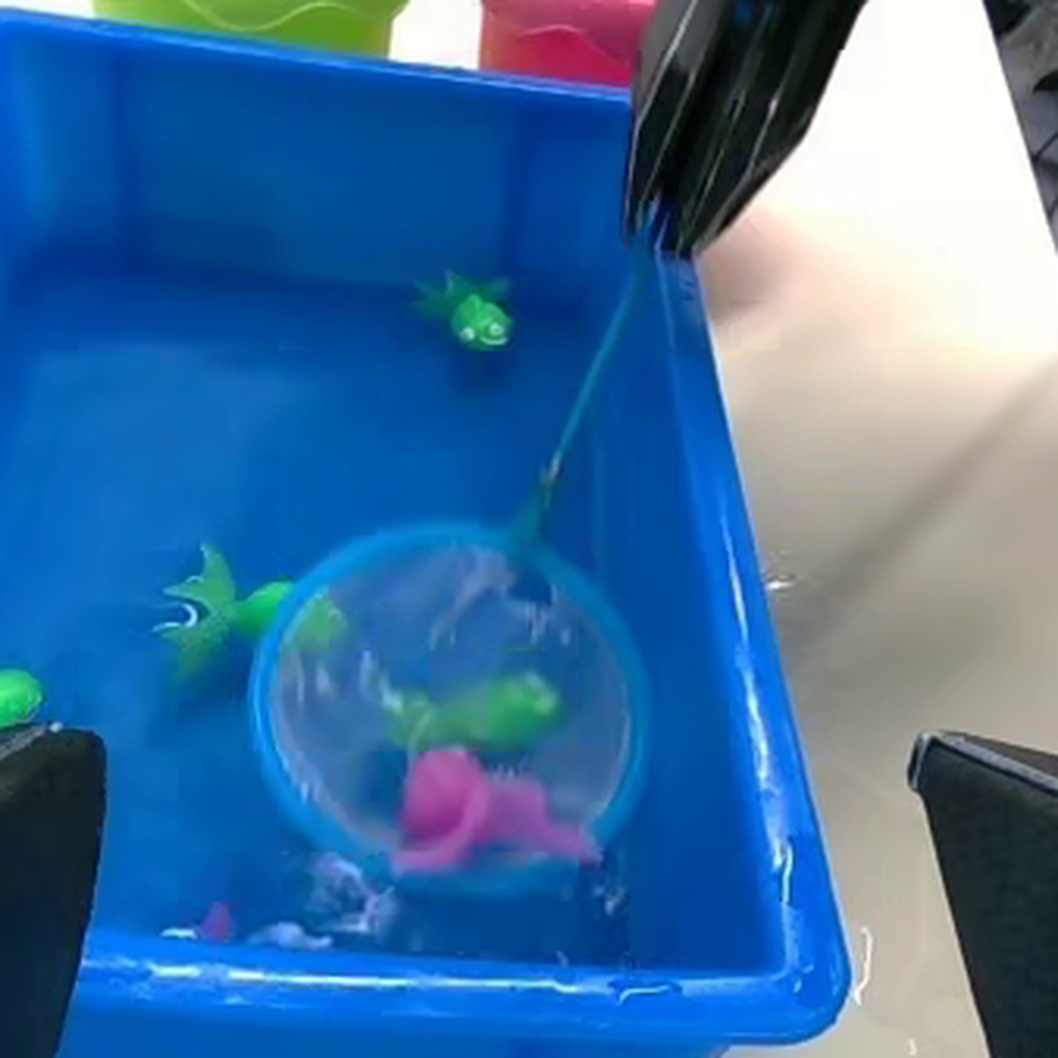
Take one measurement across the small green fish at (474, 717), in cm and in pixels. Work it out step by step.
Actual span ≈ 3.4 cm
Edges: (393, 731), (560, 704)
Span in pixels = √((560 - 393)² + (731 - 704)²) = 169 px
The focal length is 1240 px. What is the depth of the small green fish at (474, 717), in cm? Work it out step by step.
Depth = focal length × actual span / span in pixels = 1240 × 3.4 / 169 = 24.9 cm
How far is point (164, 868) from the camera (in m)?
0.233
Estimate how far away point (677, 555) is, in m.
0.224
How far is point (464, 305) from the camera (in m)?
0.350
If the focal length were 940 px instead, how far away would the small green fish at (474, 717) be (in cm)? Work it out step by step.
Depth = focal length × actual span / span in pixels = 940 × 3.4 / 169 = 18.9 cm
